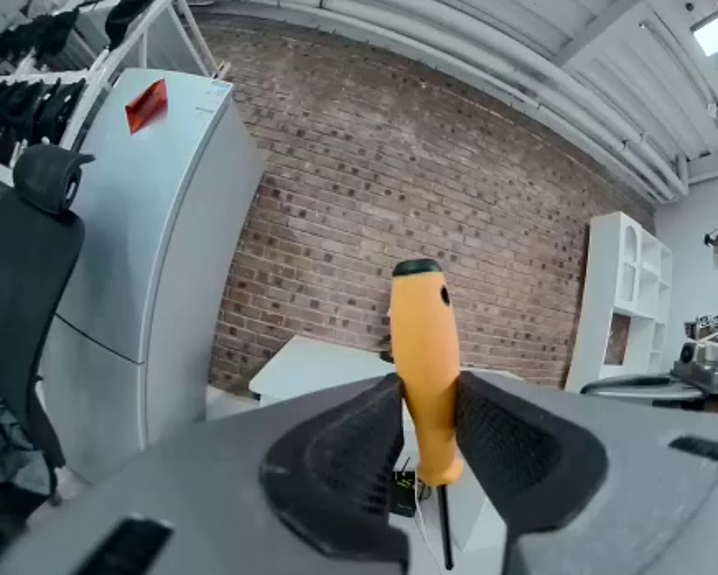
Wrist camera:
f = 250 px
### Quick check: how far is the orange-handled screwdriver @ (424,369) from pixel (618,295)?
Around 1.83 m.

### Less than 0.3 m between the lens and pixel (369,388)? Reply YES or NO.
YES.

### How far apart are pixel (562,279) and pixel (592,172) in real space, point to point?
Around 1.04 m.

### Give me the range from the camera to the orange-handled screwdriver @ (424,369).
Around 0.10 m.

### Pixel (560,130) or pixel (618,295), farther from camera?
Pixel (560,130).

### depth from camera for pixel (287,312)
Around 1.26 m.

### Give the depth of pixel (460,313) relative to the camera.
Around 1.31 m.

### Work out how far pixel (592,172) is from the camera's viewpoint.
Around 1.33 m.

